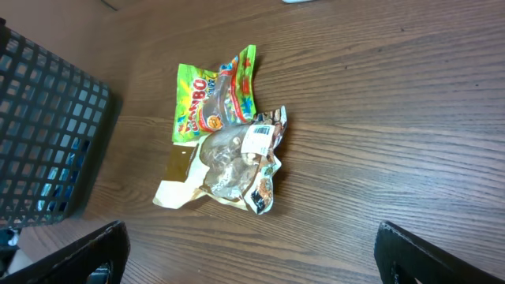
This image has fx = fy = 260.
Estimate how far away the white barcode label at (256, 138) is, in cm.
38.5
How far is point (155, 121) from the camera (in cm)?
55.9
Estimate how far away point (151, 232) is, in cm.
46.7
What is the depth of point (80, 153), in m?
0.586
